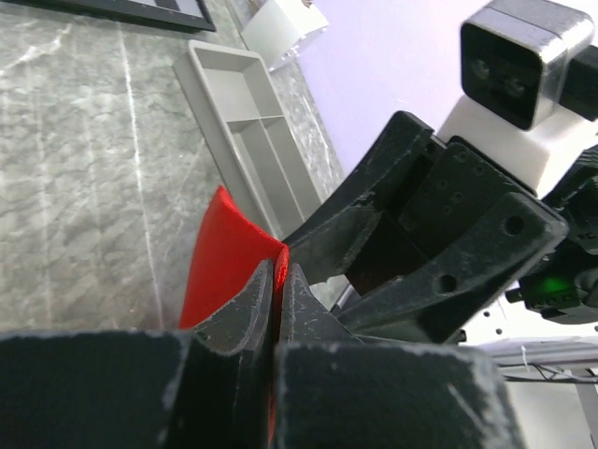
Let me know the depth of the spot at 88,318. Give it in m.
Around 0.242m.
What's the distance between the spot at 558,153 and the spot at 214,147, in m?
About 0.315m, straight-line.
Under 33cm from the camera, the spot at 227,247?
Yep
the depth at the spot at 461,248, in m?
It's roughly 0.144m from the lens.
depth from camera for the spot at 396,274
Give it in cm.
The depth is 19.1cm.
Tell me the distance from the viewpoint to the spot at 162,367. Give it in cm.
The camera is 3.3cm from the spot at 162,367.
